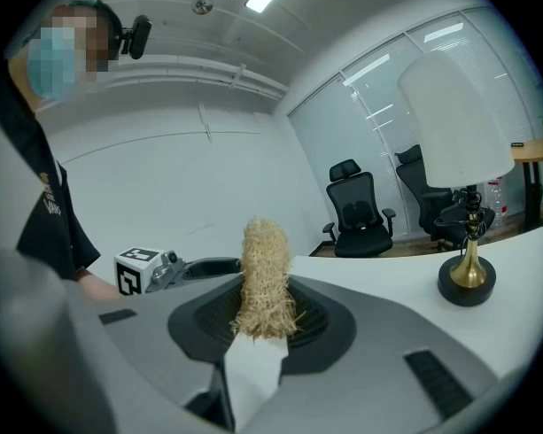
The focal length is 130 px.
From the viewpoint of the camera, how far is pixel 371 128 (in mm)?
1254

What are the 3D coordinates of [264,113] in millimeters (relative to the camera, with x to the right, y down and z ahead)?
(-114, -1839, 2014)

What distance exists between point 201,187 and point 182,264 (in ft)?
4.155

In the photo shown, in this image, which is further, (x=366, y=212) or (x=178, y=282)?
(x=366, y=212)

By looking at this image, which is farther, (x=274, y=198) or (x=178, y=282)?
(x=274, y=198)

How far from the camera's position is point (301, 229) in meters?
2.011

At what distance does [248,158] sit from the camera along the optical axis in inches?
65.33

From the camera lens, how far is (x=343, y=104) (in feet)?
4.413

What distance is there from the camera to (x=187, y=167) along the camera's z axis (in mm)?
1200

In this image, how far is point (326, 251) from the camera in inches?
82.91

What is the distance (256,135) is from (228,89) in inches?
41.41

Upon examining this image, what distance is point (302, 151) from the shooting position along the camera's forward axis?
6.612 ft

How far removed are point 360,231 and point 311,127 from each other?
5.403ft

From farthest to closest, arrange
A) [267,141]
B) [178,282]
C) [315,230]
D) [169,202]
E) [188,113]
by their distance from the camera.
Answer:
[315,230] > [267,141] > [188,113] > [169,202] > [178,282]

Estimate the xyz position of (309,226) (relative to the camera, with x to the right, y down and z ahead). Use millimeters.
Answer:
(617, 153, 2135)

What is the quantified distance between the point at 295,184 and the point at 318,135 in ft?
2.788

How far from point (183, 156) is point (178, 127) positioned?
418mm

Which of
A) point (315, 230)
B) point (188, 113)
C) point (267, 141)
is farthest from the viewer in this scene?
point (315, 230)

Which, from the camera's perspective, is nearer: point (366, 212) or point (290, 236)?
point (366, 212)

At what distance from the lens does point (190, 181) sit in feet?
3.965

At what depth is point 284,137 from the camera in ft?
6.962

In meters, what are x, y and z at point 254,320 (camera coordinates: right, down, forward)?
(-0.011, 0.073, 0.081)

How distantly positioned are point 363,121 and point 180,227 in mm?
2413
